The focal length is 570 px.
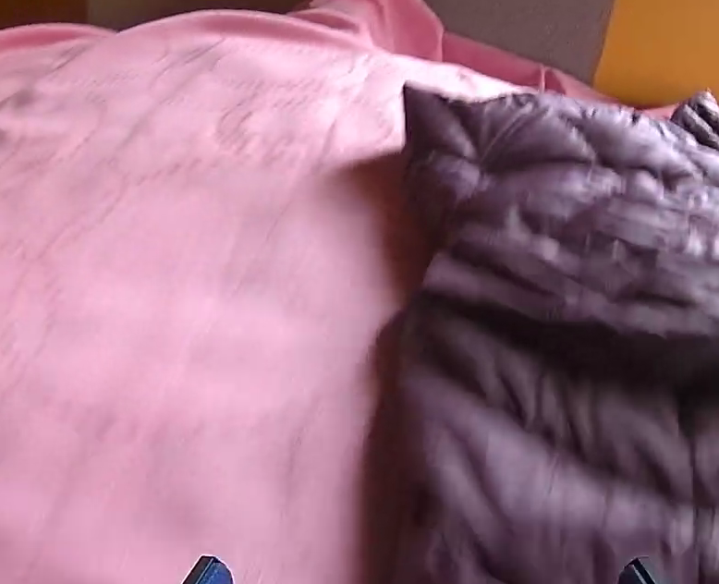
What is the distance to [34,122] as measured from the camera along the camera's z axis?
0.358 meters

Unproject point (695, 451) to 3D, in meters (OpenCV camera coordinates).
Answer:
(0.098, 0.043, 0.144)

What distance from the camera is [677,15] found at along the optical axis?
87.9cm

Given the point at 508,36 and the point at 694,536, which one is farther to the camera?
the point at 508,36

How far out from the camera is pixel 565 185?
22.3 centimetres

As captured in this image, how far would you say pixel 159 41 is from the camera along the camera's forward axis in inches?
18.26

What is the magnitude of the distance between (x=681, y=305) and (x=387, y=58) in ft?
1.180

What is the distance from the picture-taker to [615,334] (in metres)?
0.162

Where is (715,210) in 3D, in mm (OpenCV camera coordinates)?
(141, -41, 201)

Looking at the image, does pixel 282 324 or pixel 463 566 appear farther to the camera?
pixel 282 324

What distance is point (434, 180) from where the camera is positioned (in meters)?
0.249

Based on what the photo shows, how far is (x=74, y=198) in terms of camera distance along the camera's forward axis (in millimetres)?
279

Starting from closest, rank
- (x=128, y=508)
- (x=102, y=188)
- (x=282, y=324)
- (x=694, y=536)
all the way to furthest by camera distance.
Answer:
(x=694, y=536), (x=128, y=508), (x=282, y=324), (x=102, y=188)

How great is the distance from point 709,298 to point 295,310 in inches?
5.68

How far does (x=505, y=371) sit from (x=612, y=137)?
155 mm

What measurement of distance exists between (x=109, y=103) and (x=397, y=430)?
1.070ft

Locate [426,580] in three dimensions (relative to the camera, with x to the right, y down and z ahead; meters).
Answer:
(0.016, 0.071, 0.129)

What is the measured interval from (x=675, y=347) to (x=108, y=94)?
1.294 feet

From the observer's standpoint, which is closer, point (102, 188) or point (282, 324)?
point (282, 324)

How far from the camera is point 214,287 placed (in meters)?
0.219

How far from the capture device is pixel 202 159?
30.0cm

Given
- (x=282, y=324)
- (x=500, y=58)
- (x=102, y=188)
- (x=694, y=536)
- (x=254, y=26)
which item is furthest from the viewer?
(x=500, y=58)

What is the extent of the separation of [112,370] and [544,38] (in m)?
0.999
